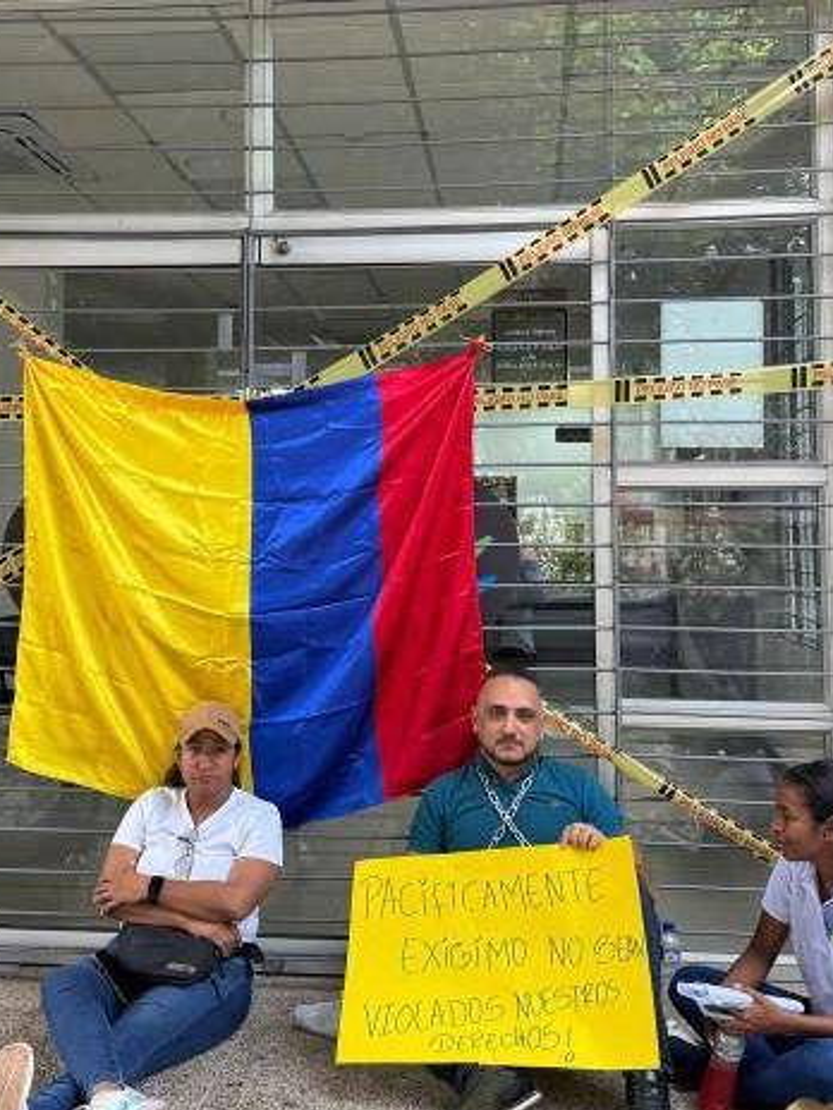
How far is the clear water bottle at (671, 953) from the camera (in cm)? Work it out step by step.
Edges: (667, 919), (667, 986)
Real size ≈ 20.8 cm
Apparent size = 986 - 919 = 67 px
Focal length ≈ 1110 px
Depth = focal length × real size / apparent size = 1110 × 20.8 / 67 = 344.6 cm
